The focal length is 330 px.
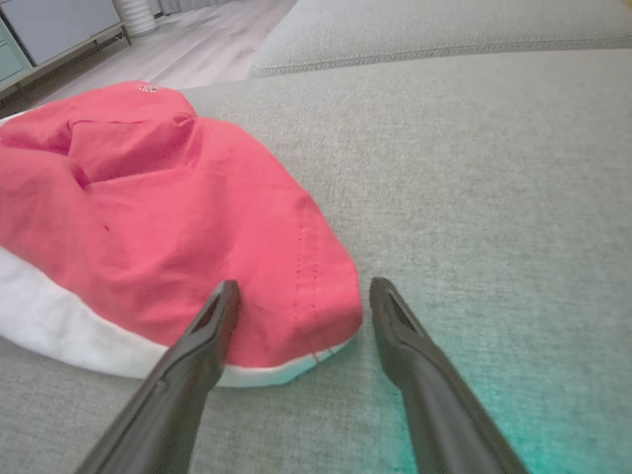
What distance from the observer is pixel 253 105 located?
24.2 centimetres

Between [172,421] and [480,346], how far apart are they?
85 mm

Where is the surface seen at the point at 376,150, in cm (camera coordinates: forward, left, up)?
(17.2, -3.1, 4.4)

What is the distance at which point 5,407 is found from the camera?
4.01 inches

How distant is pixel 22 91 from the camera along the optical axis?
6.276 ft

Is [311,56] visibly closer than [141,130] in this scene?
No

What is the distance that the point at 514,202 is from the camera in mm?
133

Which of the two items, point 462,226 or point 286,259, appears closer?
point 286,259

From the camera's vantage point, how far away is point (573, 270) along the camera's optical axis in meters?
0.11

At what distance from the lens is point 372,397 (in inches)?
3.52

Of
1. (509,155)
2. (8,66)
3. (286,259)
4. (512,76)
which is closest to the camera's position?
(286,259)

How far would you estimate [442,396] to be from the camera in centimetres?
6.5

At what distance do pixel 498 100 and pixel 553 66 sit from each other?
73mm

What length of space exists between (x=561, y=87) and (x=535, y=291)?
0.534ft

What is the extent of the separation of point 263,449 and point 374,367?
39mm

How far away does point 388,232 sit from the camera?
0.426 feet

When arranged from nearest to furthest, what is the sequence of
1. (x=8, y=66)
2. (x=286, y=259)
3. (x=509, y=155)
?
(x=286, y=259) → (x=509, y=155) → (x=8, y=66)

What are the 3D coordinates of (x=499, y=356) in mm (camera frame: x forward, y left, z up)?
(93, -53, -35)

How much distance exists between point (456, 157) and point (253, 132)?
4.65 inches

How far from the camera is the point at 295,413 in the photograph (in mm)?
89

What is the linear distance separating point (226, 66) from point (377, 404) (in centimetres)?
189.7

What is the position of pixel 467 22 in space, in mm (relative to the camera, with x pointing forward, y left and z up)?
(433, -190, 271)

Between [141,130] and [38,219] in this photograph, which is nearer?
[38,219]
